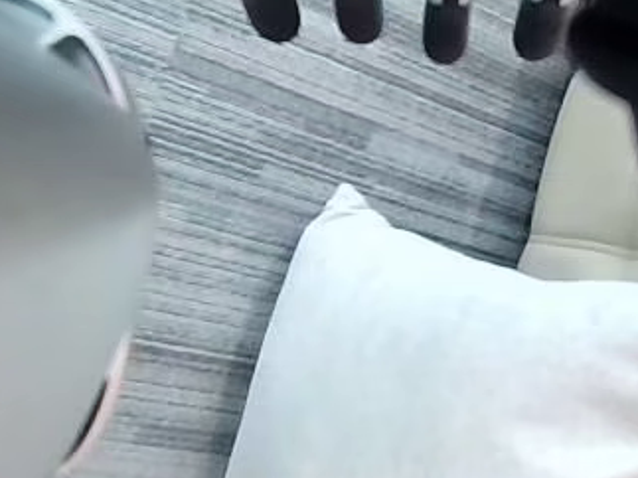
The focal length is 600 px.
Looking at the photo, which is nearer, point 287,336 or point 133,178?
point 133,178

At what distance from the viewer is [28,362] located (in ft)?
0.55

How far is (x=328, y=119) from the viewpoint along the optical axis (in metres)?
0.58

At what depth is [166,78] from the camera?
1.775ft

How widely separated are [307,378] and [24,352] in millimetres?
327

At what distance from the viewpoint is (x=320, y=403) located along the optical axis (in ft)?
1.48

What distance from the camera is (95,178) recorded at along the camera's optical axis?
0.17m

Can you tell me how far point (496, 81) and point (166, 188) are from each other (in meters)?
0.35

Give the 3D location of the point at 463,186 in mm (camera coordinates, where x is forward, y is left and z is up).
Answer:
(620, -154, 56)

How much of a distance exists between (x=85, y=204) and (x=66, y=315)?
0.03 metres

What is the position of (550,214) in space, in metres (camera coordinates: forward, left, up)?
(0.577, -0.235, 0.024)

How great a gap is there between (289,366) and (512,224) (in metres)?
0.30

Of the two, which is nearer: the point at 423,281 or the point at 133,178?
the point at 133,178

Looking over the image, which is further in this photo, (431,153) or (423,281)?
(431,153)

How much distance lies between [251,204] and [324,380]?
188 mm

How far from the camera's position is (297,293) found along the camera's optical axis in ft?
1.75

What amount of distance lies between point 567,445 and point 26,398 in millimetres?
247

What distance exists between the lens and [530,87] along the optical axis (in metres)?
0.63

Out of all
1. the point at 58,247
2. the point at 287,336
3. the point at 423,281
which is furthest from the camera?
the point at 287,336

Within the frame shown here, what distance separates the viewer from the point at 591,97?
0.55 m

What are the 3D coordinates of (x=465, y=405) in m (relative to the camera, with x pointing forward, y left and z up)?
(0.347, -0.086, -0.097)

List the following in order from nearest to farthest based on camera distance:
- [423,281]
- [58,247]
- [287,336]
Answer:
[58,247] < [423,281] < [287,336]

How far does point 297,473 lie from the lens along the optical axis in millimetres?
456
